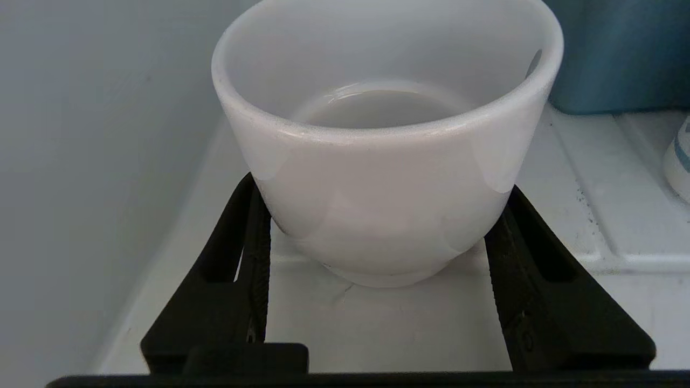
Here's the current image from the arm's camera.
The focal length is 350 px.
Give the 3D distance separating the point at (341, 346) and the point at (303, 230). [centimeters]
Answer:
~4.6 centimeters
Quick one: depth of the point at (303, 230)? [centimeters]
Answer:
~8.4 centimeters
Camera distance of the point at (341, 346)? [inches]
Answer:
~4.3 inches
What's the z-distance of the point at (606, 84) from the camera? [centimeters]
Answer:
~14.8 centimeters
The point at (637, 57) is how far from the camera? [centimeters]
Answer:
~13.9 centimeters
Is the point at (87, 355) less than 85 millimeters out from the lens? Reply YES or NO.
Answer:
NO
